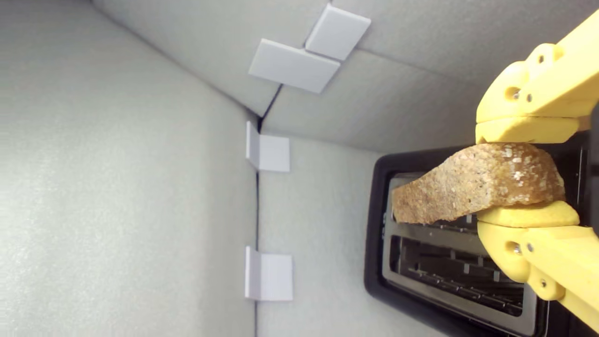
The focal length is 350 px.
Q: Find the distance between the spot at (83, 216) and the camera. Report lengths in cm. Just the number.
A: 33.9
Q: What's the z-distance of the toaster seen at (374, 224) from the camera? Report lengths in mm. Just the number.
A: 560
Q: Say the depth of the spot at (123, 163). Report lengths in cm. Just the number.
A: 39.5
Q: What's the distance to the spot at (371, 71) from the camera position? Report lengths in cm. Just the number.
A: 53.7
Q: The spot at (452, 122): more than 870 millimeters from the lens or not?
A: no
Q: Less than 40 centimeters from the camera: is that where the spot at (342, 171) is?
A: no
